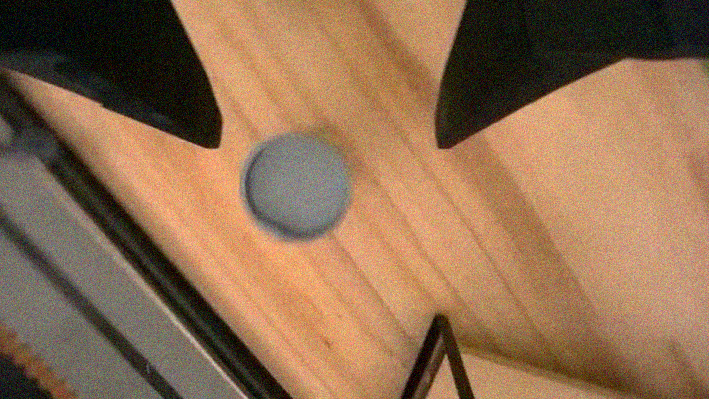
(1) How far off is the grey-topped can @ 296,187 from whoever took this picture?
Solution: 21.1 cm
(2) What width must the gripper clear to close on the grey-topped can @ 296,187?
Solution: 6.5 cm
